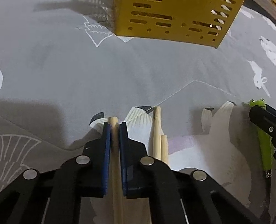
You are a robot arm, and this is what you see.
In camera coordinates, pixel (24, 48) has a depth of 14 cm.
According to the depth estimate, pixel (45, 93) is 13 cm from the camera.
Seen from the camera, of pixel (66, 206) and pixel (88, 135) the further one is pixel (88, 135).
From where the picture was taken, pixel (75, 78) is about 14 cm away.
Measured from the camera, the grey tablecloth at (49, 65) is 14 cm away.
